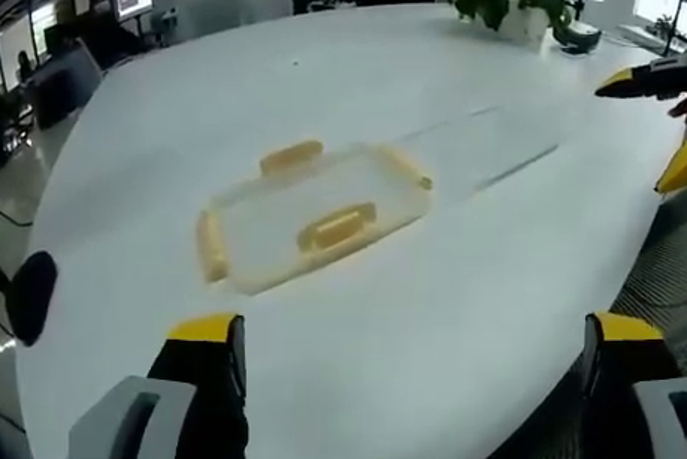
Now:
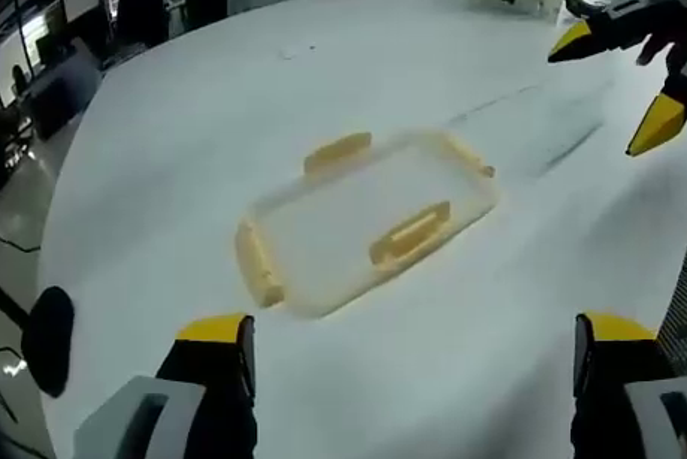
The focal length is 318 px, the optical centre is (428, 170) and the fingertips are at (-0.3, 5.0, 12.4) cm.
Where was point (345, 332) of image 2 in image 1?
[271, 308]
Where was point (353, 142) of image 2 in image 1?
[304, 149]
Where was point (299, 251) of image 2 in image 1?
[246, 238]
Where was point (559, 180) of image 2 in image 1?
[498, 195]
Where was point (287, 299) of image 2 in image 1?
[229, 277]
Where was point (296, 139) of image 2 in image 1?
[262, 145]
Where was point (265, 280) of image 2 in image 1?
[214, 258]
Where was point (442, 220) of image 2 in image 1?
[368, 220]
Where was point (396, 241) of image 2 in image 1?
[321, 232]
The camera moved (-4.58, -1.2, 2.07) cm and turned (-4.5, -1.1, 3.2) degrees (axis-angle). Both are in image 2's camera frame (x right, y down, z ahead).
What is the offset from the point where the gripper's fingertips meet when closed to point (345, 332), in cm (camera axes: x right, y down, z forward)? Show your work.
Match in image 1: (271, 308)
Lens distortion: too large to triangulate
Depth ≈ 16.1 cm
Right of the camera ≈ -4.8 cm
Down from the camera ≈ 9.3 cm
Offset = (right, down, depth) − fingertips = (-4.8, 9.3, 16.1) − (-0.3, 5.0, 12.4) = (-4.5, 4.3, 3.7) cm
Between the fingers? no
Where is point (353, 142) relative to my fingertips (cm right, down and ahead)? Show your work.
Match in image 1: (304, 149)
Lens distortion: too large to triangulate
Depth ≈ 24.5 cm
Right of the camera = (x − centre x) × depth ÷ focal length = (353 − 428) × 24.5 ÷ 318 = -5.8 cm
Down from the camera = (y − centre y) × depth ÷ focal length = (142 − 170) × 24.5 ÷ 318 = -2.2 cm
Offset = (right, down, depth) − fingertips = (-5.8, -2.2, 24.5) − (-0.3, 5.0, 12.4) = (-5.5, -7.2, 12.1) cm
Between the fingers? no
